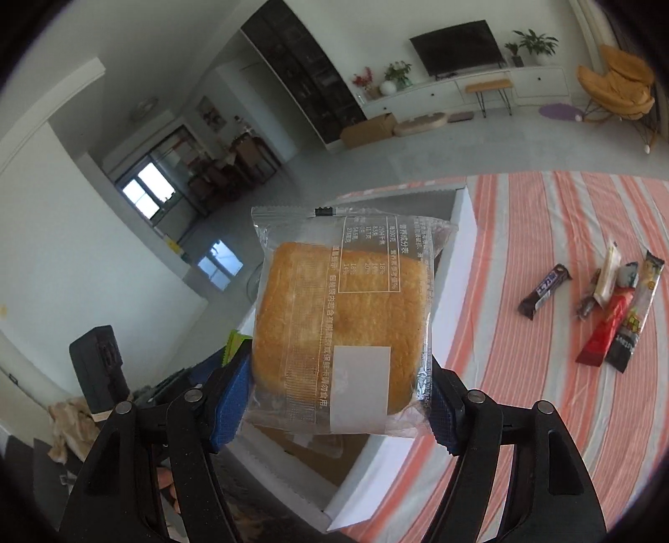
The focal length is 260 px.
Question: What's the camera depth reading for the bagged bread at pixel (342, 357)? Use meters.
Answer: 0.092 metres

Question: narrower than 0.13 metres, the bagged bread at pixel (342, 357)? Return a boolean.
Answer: true

